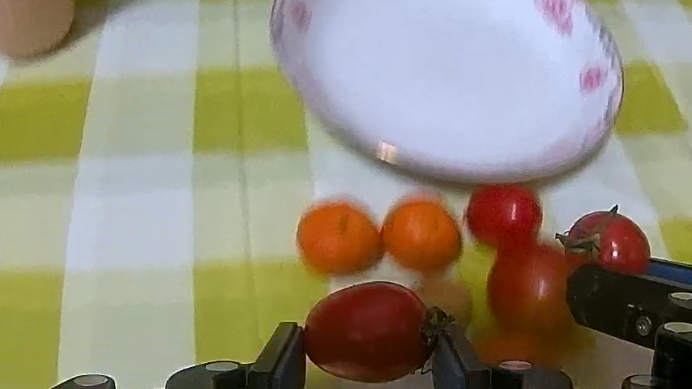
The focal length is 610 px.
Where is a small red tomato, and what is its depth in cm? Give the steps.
Position in the image: (502, 214)
Edges: (467, 224), (540, 205)
Size in the image = sqrt((540 - 467)^2 + (224 - 205)^2) = 75 px
Physical size: about 3.2 cm
Depth = focal length * physical size / size in the image = 610 * 3.2 / 75 = 26.0 cm
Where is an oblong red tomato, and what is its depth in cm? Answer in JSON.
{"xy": [366, 331], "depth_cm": 14.3}
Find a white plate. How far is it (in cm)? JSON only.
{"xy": [439, 58], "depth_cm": 31.6}
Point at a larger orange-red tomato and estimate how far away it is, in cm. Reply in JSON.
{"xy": [528, 289], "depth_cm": 21.8}
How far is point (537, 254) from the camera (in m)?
0.223
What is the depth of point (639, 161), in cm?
30.3
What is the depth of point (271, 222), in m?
0.256
